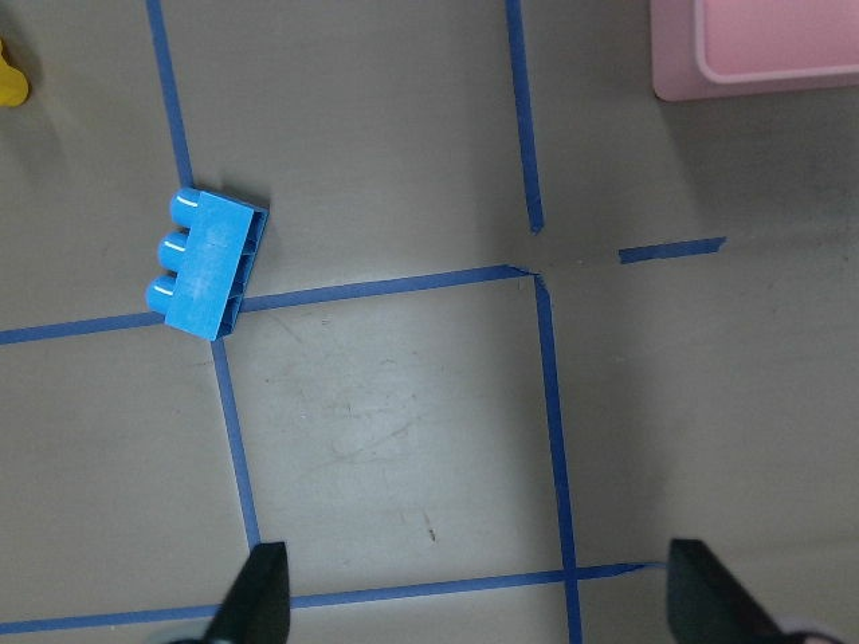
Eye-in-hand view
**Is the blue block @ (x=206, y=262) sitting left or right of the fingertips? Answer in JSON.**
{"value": "left"}

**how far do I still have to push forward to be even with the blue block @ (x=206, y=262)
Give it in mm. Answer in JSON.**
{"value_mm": 262}

